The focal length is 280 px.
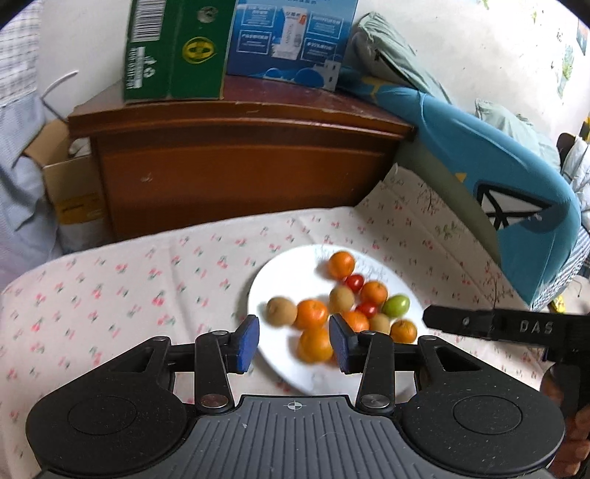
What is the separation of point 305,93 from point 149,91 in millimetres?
254

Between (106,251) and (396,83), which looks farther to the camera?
(396,83)

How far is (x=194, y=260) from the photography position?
30.7cm

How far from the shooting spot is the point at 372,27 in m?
0.474

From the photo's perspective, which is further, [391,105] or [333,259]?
[391,105]

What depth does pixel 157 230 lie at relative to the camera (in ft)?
1.174

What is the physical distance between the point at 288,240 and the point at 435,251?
0.215 metres

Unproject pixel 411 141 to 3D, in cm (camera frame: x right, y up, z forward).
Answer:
(19.2, 18.8, 40.3)

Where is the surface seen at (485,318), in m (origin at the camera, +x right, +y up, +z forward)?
(0.121, -0.040, 0.142)

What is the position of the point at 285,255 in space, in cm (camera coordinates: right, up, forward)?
(-1.3, -0.1, 32.5)

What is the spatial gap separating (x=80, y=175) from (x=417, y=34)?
0.985 meters

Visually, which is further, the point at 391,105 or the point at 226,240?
the point at 391,105

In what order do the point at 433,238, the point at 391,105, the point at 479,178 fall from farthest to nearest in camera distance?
the point at 391,105
the point at 433,238
the point at 479,178

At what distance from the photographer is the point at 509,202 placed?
265 mm

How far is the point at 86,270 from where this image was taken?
0.255m

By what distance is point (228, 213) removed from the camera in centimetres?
39.0

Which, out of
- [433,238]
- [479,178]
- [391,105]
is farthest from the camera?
[391,105]

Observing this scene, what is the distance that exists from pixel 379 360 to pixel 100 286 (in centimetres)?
29.6

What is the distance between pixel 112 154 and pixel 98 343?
0.212 meters

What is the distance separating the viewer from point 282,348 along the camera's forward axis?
240 mm

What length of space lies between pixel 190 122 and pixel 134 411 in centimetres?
29.0

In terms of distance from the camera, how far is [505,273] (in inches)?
10.97

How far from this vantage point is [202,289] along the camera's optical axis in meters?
0.280
